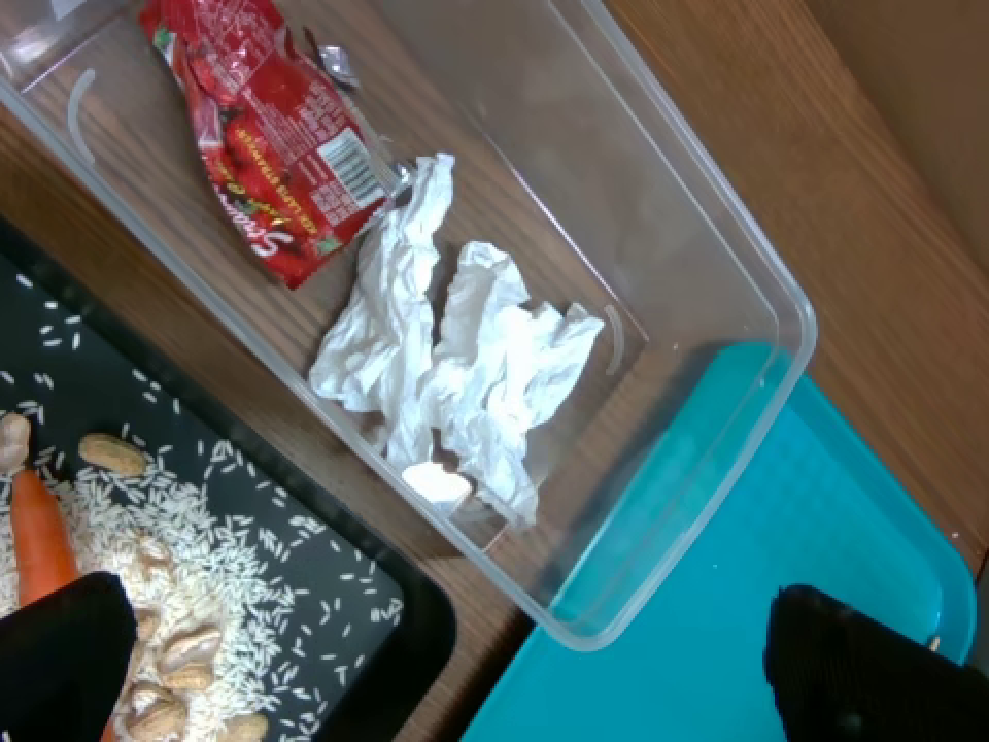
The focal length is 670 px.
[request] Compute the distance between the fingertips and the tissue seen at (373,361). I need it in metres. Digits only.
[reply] 0.208
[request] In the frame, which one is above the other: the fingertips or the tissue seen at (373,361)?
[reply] the tissue seen at (373,361)
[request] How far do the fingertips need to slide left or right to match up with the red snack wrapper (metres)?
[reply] 0.069 to the left
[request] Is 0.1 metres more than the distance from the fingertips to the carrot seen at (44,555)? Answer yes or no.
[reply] no
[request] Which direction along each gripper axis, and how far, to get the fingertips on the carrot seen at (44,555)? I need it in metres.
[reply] 0.149 to the left; 0.095 down; 0.118 forward
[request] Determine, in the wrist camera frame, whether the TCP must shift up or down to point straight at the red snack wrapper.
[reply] up
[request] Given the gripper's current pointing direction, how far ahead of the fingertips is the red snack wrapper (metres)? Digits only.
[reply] 0.221
